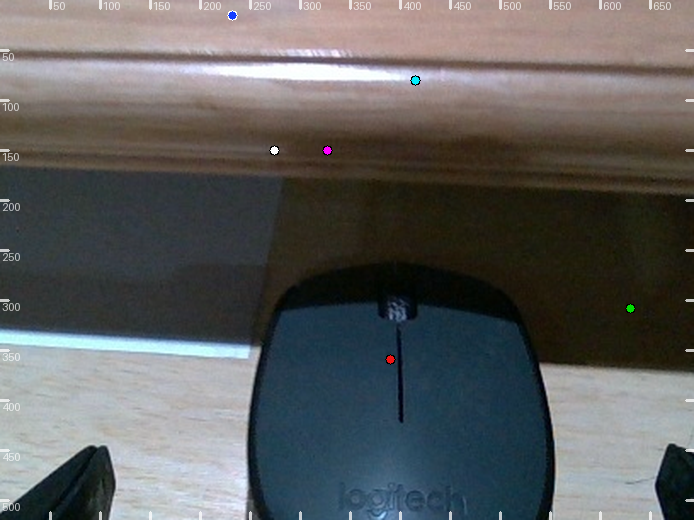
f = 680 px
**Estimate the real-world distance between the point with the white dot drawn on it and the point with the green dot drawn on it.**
~4.2 in

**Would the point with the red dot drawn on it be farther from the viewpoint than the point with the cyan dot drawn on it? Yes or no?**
Yes

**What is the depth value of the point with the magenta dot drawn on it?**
~4.4 in

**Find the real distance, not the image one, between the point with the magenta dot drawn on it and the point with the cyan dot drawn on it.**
~0.7 in

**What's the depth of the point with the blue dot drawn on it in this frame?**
~4.7 in

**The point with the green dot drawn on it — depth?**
~6.8 in

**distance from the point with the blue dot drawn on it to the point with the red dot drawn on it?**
~2.7 in

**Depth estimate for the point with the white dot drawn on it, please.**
~4.5 in

